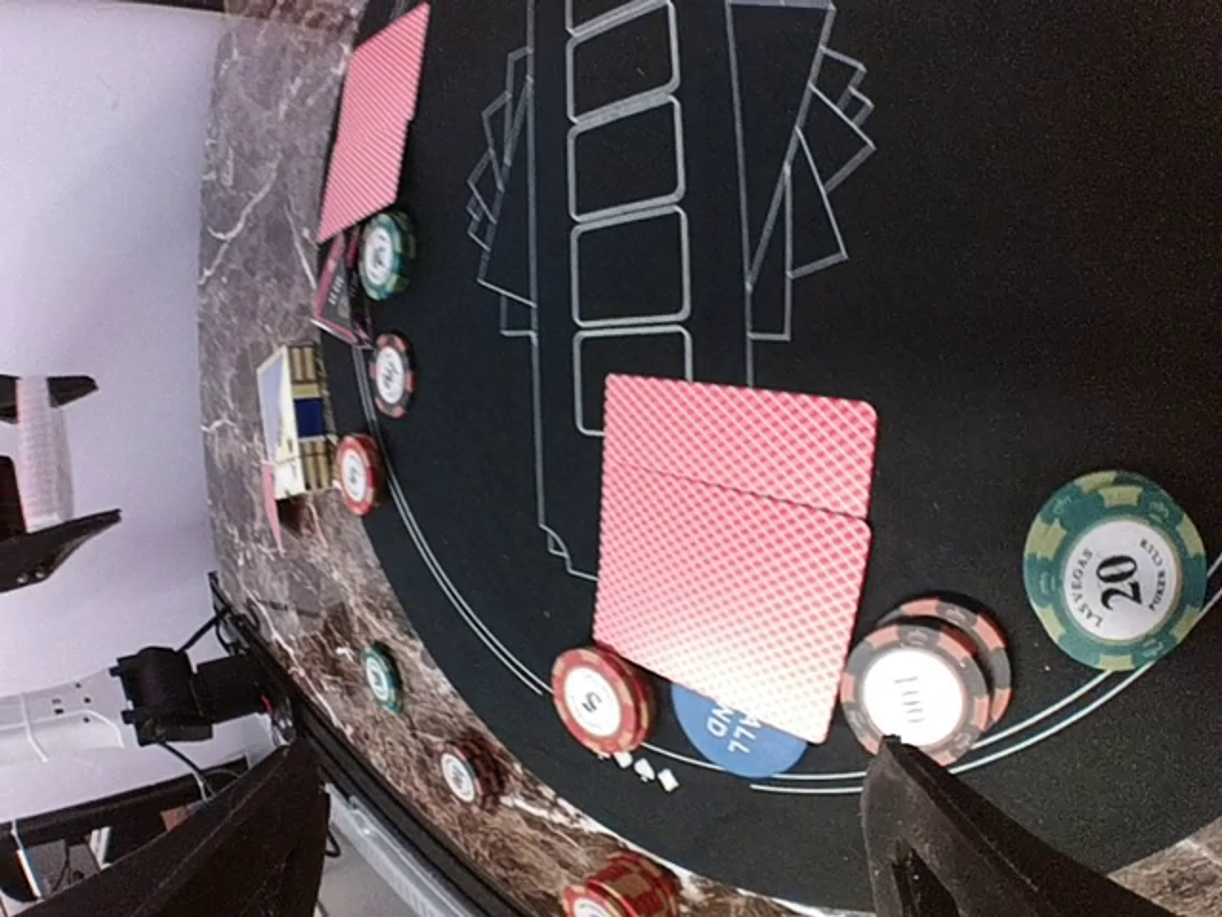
Give the 3D coordinates of the green chip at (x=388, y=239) relative to the camera origin, in centimetres, with the axis convention x right, y down, z forward. Answer: [-9.2, -9.9, 27.5]
in camera coordinates (x right, y down, z forward), what is the position of the red-backed card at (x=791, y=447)? use centimetres. Answer: [5.1, -0.3, 16.4]
